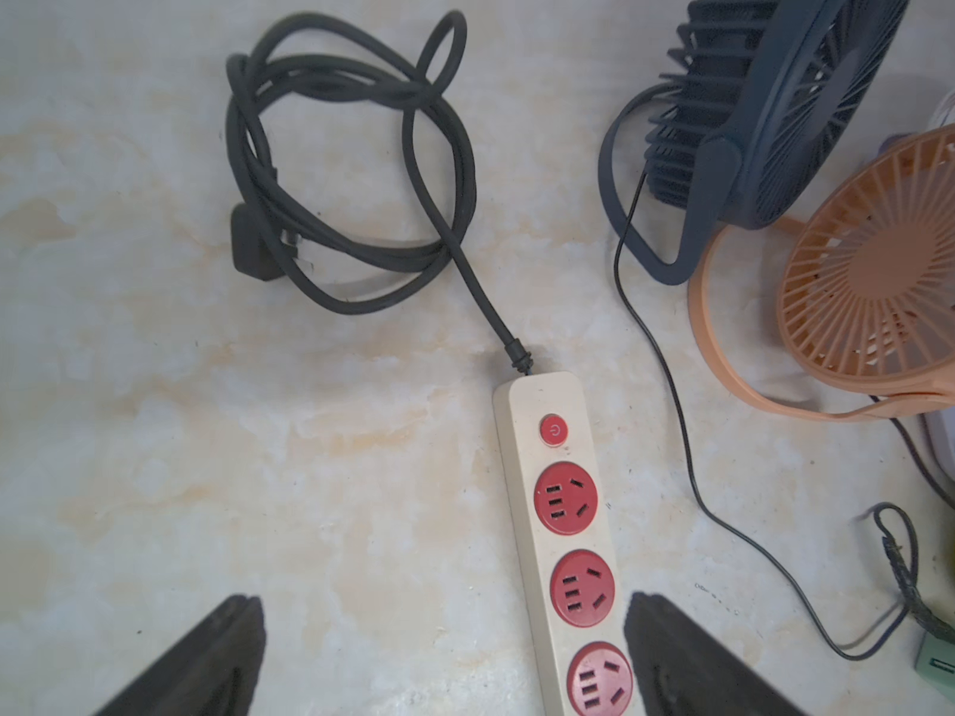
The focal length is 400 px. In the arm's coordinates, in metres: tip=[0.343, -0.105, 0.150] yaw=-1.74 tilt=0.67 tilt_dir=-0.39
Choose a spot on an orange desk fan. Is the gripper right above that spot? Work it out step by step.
Orange desk fan: pixel (889, 266)
Spot straight below the gripper: (391, 517)
Error right in the image ≈ 0.251 m
Error up in the image ≈ 0.122 m
Image right, in the arm's axes = (cos(yaw), sin(yaw)) = (cos(-1.74), sin(-1.74)) = (-0.168, -0.986)
Image up, in the arm's axes = (-sin(yaw), cos(yaw)) = (0.986, -0.168)
Move = error right * image right + error up * image up = 0.251 * (-0.168, -0.986) + 0.122 * (0.986, -0.168) = (0.078, -0.268) m
New position = tip + move = (0.343, -0.105) + (0.078, -0.268) = (0.421, -0.373) m
Distance to move = sqrt(0.078^2 + (-0.268)^2) = 0.279 m
Lined up (within 0.02 m)? 0.279 >= 0.02, so no
